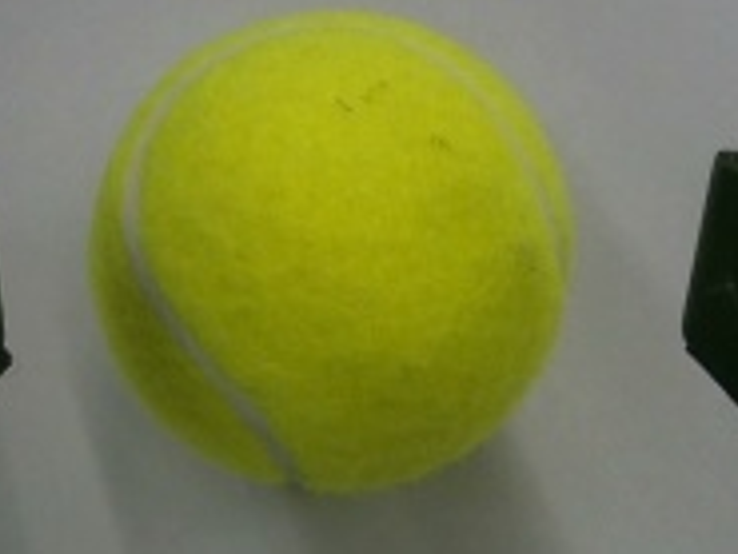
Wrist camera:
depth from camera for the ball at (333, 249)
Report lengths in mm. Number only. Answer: 98
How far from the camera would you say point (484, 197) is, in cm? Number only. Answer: 10.4
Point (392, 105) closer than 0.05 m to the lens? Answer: no
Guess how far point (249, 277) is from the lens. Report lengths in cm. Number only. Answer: 9.8
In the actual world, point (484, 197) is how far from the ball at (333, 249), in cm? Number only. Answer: 2.0
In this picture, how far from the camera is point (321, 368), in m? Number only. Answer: 0.100
